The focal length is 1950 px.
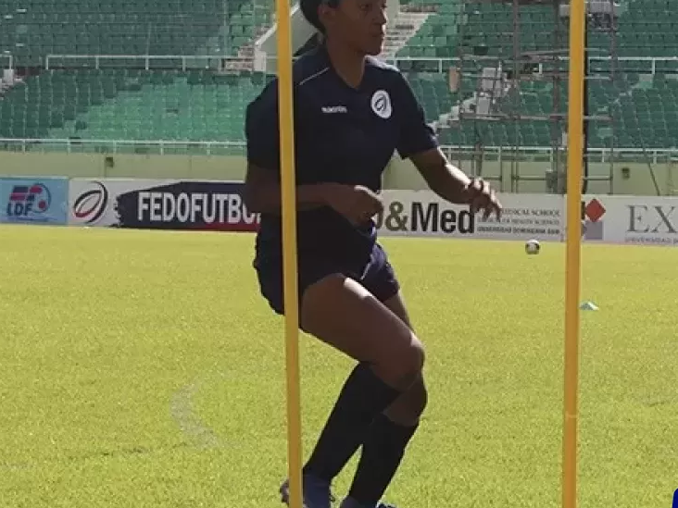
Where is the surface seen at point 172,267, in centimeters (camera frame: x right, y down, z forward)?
(-236, 20, 2777)

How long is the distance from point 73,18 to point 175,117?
5882 mm

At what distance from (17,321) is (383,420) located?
10.9 meters

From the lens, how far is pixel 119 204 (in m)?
45.6

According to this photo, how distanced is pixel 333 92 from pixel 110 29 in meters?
48.0

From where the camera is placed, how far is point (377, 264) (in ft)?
24.3

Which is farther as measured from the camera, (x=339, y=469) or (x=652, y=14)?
(x=652, y=14)

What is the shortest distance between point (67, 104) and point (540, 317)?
113 ft

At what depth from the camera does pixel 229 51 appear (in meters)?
52.9

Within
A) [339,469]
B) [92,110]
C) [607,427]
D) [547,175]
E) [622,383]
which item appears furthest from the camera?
[92,110]

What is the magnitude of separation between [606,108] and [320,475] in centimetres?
4088

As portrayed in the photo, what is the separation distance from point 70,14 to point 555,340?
4041cm

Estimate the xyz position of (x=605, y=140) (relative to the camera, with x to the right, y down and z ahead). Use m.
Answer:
(6.46, -2.76, 47.36)

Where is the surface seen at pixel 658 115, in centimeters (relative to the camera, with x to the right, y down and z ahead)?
(774, -337, 4735)

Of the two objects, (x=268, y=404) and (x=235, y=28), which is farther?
(x=235, y=28)

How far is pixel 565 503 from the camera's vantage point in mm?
6034

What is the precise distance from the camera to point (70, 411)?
1132 centimetres

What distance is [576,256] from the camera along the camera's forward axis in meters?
5.96

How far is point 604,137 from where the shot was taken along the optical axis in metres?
47.4

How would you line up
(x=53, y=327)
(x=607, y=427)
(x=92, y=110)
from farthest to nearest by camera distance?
(x=92, y=110) > (x=53, y=327) > (x=607, y=427)

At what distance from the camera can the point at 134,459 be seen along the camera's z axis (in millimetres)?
9304

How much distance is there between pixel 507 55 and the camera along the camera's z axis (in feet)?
149

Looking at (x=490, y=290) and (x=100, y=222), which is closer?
(x=490, y=290)
